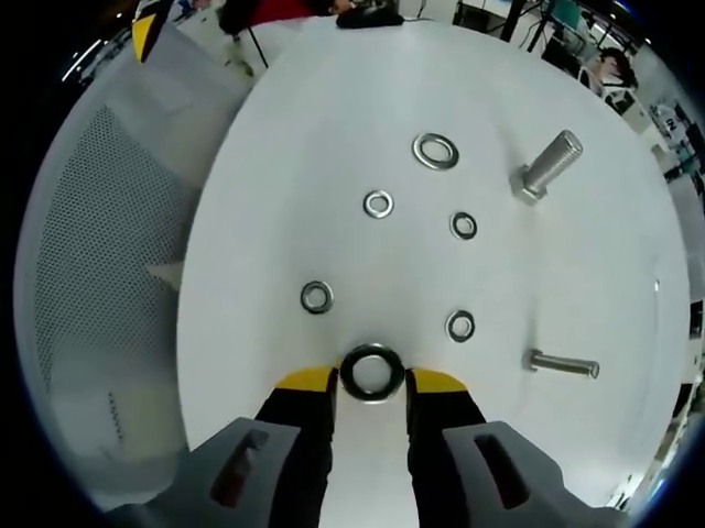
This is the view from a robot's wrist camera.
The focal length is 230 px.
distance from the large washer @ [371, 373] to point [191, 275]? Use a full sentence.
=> distance from the large washer @ [371, 373] to point [191, 275] is roughly 13.9 cm
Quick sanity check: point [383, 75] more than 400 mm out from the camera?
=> no
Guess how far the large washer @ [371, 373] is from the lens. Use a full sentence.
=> The distance between the lens and the large washer @ [371, 373] is 12.1 cm.
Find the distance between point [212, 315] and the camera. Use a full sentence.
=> Point [212, 315] lies at roughly 13.0 cm from the camera.
